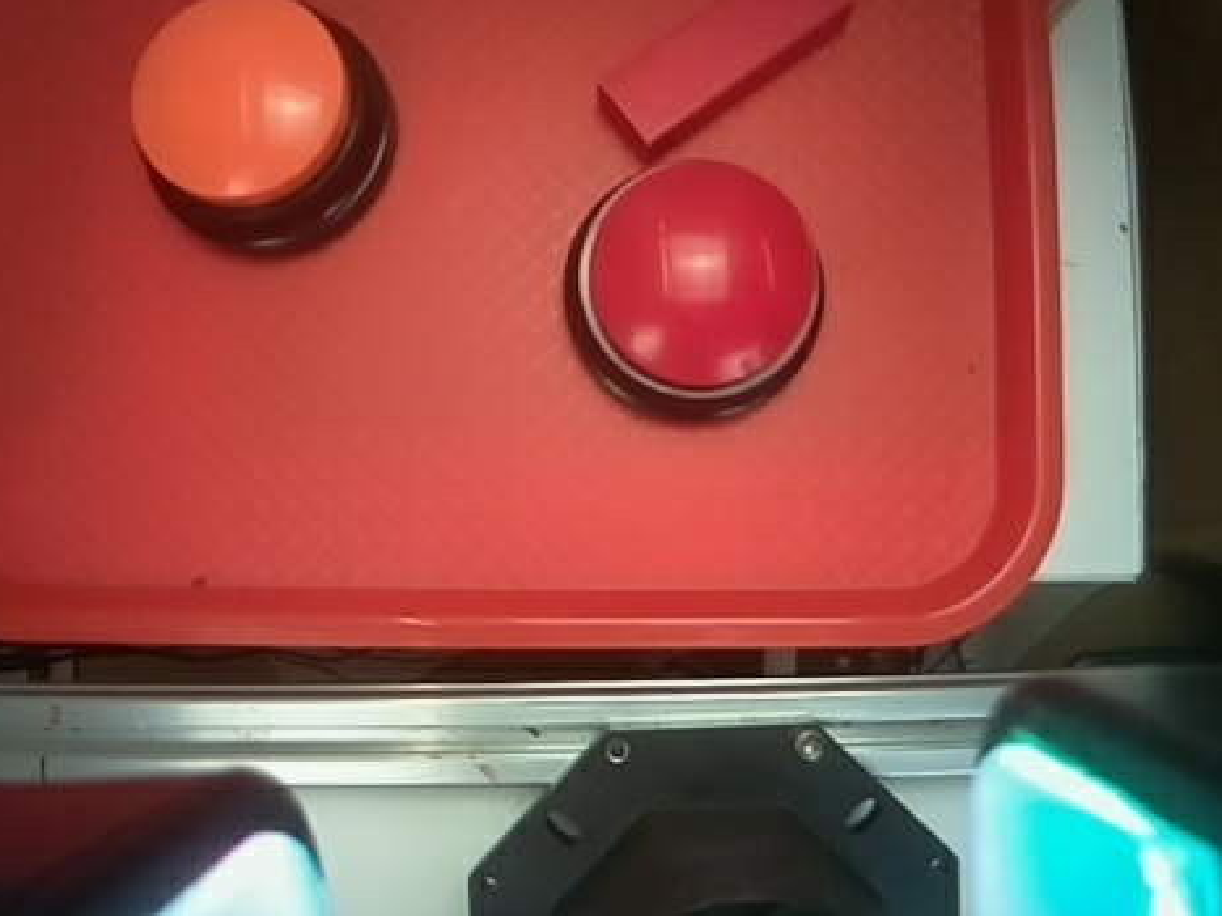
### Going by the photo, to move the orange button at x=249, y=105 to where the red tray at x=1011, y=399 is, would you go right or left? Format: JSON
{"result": "right"}

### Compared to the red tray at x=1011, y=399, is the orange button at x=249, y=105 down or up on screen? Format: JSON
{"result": "up"}

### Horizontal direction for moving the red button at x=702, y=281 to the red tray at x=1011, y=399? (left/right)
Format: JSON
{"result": "right"}

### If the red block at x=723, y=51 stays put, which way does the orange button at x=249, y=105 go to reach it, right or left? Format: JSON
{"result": "right"}

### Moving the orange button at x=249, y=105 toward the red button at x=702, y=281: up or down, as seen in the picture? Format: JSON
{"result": "down"}

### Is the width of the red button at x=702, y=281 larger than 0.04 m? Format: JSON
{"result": true}

